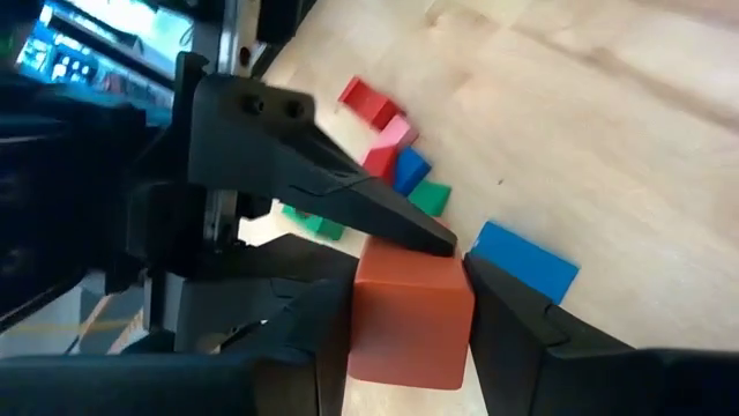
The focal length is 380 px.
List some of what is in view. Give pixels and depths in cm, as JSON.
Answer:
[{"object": "orange block", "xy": [412, 321], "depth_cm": 9.1}]

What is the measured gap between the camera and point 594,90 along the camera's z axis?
244 mm

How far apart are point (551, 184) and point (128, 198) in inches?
9.14

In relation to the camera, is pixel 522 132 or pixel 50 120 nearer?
pixel 50 120

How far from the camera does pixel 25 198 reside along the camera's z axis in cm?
9.1

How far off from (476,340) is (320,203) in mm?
55

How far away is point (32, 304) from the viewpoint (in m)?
0.096

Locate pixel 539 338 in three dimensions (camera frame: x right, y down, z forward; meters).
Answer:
(0.027, 0.021, 0.061)

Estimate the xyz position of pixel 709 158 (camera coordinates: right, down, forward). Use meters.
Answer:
(0.179, -0.028, 0.196)

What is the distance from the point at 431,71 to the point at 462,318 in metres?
0.295

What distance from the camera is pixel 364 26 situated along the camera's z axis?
1.392ft

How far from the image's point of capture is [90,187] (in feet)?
0.351

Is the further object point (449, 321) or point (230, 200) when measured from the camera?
point (230, 200)

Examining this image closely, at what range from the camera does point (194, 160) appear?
0.333 feet

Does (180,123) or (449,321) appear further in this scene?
(180,123)

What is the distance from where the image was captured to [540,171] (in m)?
0.250

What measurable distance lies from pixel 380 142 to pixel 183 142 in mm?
229

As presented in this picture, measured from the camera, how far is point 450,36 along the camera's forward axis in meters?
0.337
